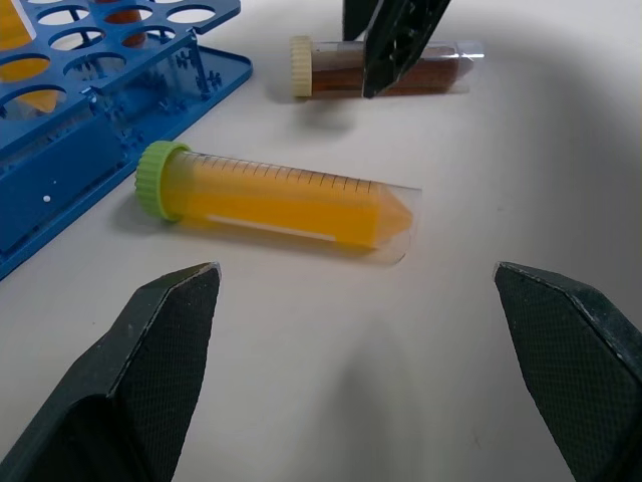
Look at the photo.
point x=43, y=265 depth value: 17.1 centimetres.
point x=600, y=325 depth value: 6.6 centimetres.
point x=316, y=183 depth value: 16.3 centimetres.
